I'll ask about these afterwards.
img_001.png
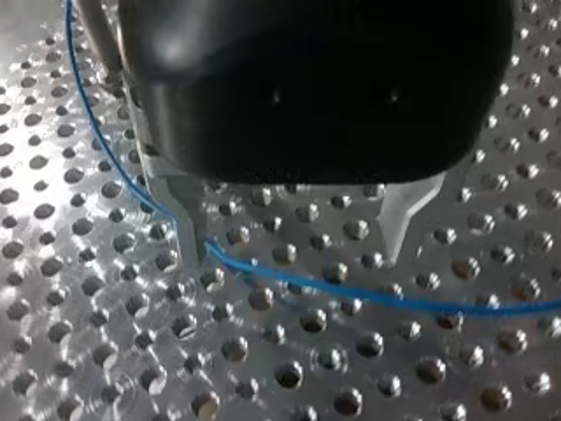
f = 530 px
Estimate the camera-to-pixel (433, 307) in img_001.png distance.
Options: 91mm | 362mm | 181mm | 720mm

181mm

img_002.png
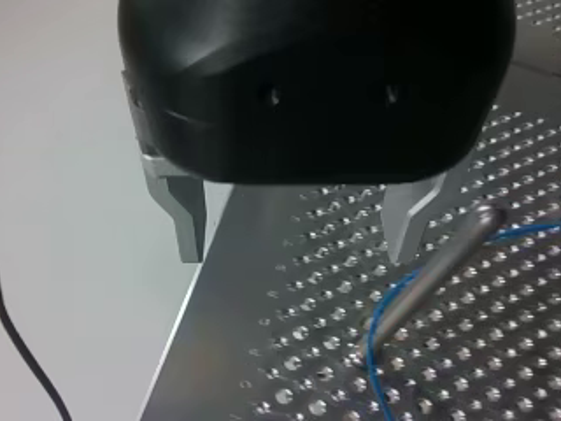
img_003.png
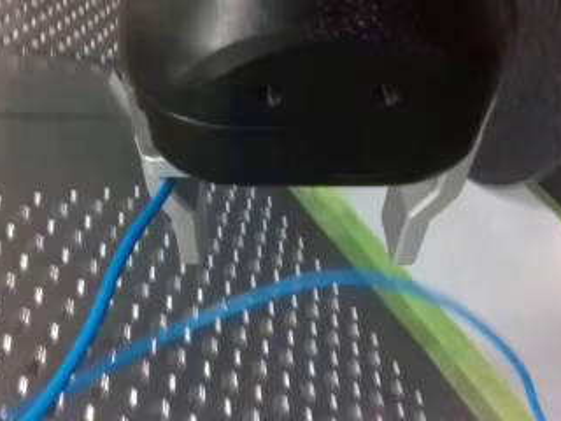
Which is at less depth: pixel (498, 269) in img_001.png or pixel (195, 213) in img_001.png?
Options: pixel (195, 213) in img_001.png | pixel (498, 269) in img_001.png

pixel (195, 213) in img_001.png

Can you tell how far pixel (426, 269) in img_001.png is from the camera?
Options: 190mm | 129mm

190mm

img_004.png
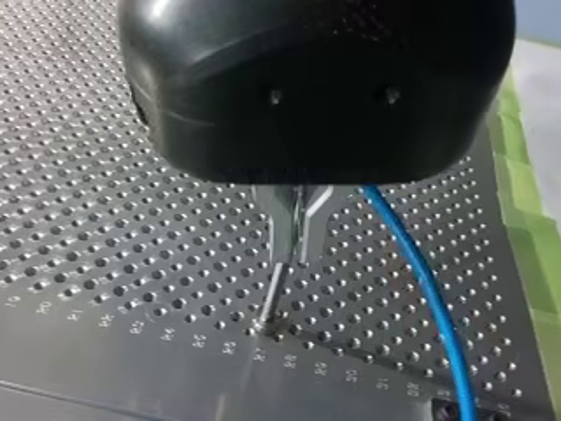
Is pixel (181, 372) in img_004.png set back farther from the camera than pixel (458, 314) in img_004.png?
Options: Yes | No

No

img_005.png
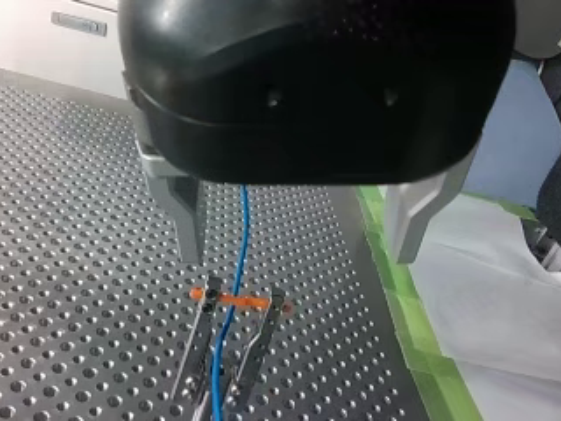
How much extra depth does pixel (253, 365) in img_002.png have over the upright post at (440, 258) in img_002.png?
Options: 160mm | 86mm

86mm

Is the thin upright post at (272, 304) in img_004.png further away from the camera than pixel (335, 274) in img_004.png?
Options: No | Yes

No

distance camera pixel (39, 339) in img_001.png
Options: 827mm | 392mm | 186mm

186mm

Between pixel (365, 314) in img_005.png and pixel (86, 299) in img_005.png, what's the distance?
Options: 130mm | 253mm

253mm

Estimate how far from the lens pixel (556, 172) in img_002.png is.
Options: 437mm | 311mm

437mm

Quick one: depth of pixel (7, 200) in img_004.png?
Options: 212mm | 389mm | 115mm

389mm

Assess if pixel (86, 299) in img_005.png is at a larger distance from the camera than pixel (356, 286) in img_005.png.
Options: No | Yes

No

